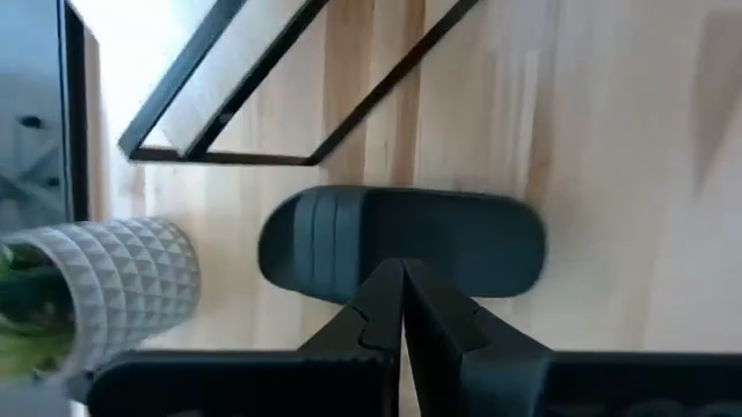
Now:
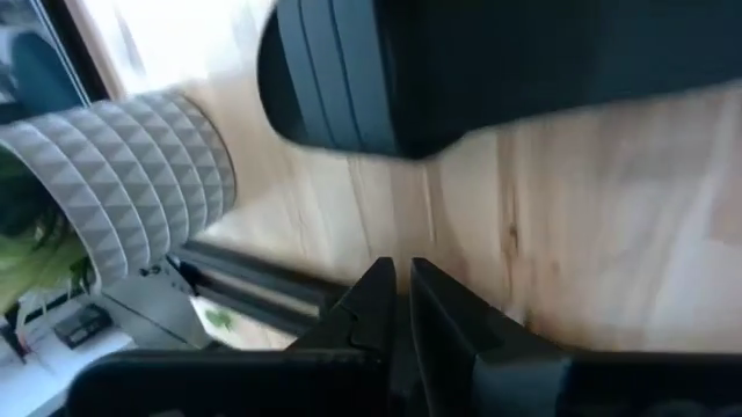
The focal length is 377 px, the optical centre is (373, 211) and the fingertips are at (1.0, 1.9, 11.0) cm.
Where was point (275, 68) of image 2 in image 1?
[278, 230]
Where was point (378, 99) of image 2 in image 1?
[351, 267]
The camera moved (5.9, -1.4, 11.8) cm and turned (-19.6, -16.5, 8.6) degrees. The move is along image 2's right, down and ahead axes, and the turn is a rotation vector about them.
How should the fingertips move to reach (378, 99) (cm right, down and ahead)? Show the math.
Match in image 1: (351, 267)
Lens distortion: small
Without the rotation = (351, 267) rotated by (19.6, 16.5, -8.6) degrees = (461, 130)
Disparity in x = 461 − 378 = 83 px
Pixels from centre = 461 − 373 = 88 px
Depth = (focal length × move right − pixels from centre × move ahead) ÷ disparity = (377 × 5.9 − 88 × 11.8) ÷ 83 = (2224.3 − 1038.4) ÷ 83 = 1185.9 ÷ 83 = 14.3 cm
Right of the camera = (x − centre x) × depth ÷ focal length = (378 − 373) × 14.3 ÷ 377 = 0.2 cm
Down from the camera = (y − centre y) × depth ÷ focal length = (99 − 211) × 14.3 ÷ 377 = -4.2 cm
Offset = (right, down, depth) − fingertips = (0.2, -4.2, 14.3) − (1.0, 1.9, 11.0) = (-0.8, -6.1, 3.3) cm
Is that point where the fingertips would close? no
